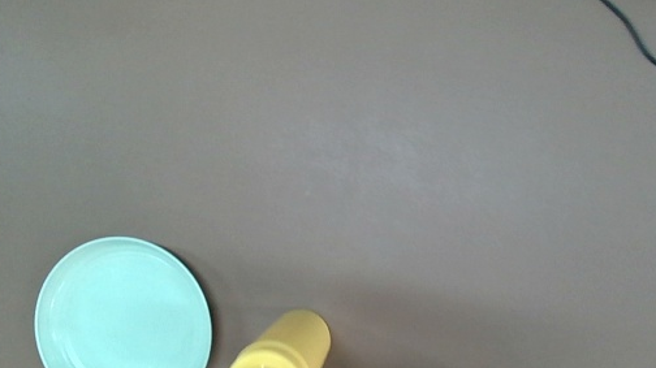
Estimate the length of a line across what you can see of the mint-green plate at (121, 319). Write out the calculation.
Actual size ~ 19.6 cm
Opposite edges: (35, 328), (211, 328)
Apparent size = 211 - 35 = 176 px
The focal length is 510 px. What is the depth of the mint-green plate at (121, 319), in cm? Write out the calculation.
Depth = focal length * actual size / apparent size = 510 * 19.6 / 176 = 56.8 cm
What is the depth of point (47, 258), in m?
0.564
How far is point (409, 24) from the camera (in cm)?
51.0
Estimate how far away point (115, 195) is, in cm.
55.1
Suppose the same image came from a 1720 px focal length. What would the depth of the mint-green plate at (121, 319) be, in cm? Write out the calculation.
Depth = focal length * actual size / apparent size = 1720 * 19.6 / 176 = 191.5 cm
